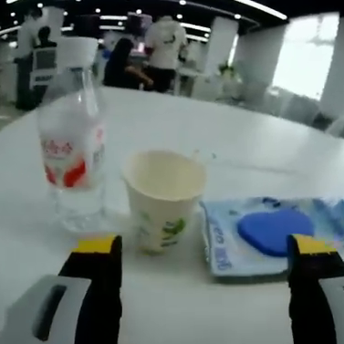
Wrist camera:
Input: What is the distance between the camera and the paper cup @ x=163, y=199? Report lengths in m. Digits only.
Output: 0.131
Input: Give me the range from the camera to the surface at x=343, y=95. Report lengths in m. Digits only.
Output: 1.718
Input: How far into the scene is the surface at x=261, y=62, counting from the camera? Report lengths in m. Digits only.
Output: 3.905
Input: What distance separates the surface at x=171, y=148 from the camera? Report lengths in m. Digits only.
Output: 0.373
